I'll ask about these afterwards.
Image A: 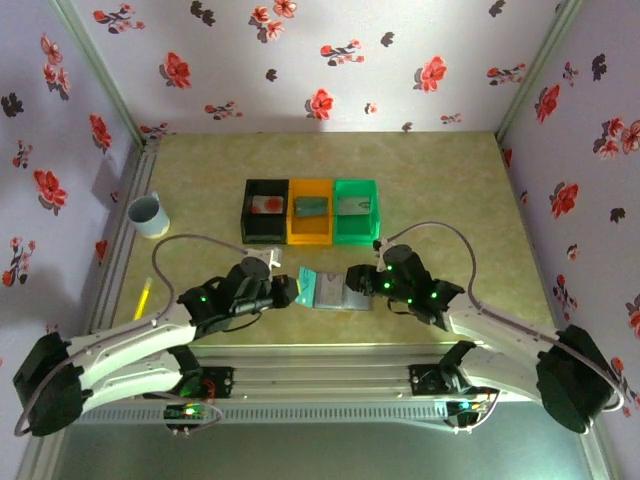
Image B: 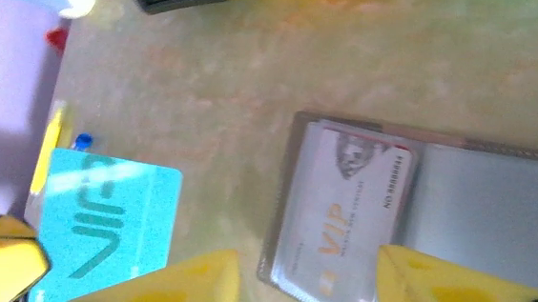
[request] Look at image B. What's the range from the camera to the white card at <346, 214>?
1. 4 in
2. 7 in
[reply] 2.
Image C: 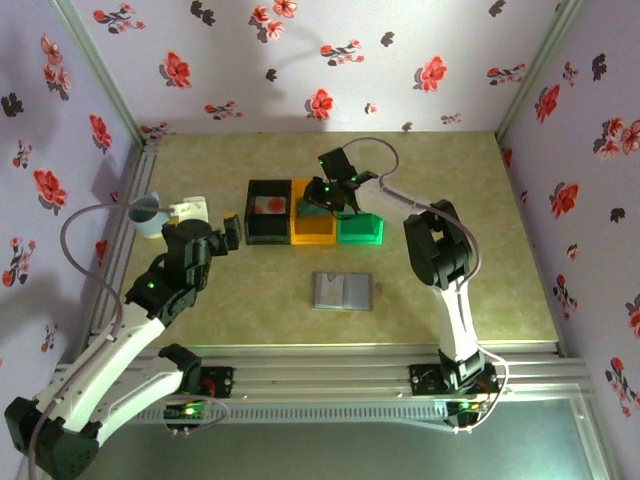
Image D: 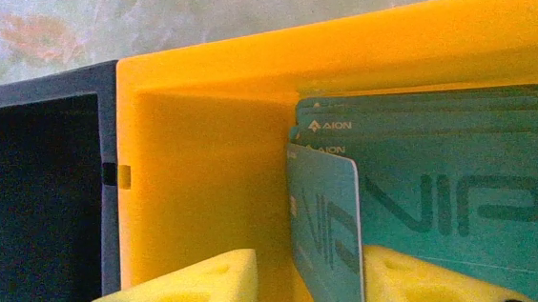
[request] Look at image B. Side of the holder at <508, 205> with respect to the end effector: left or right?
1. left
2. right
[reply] 2.
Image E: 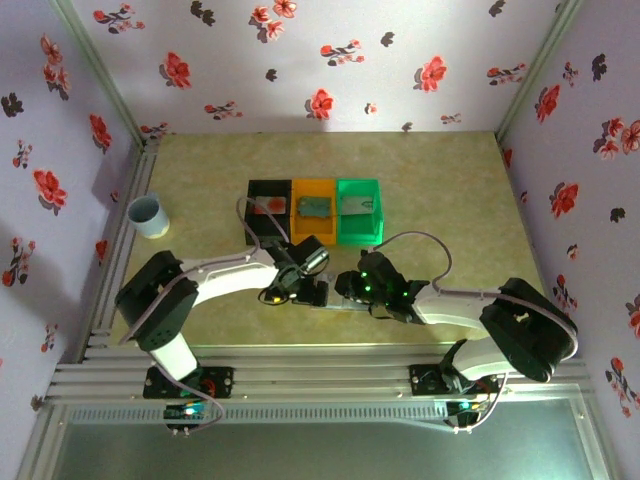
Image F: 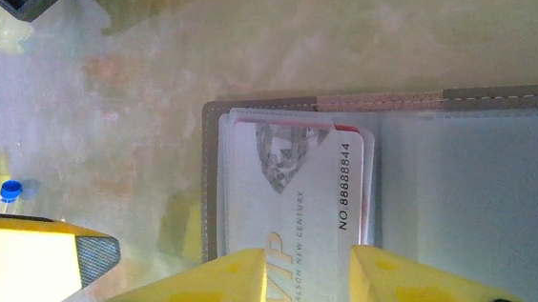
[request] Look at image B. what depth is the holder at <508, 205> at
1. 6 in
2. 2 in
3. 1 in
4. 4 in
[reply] 1.
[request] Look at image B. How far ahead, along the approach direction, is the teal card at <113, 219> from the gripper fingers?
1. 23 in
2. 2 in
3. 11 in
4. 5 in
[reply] 2.
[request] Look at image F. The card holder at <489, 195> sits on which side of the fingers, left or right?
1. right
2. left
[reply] 1.
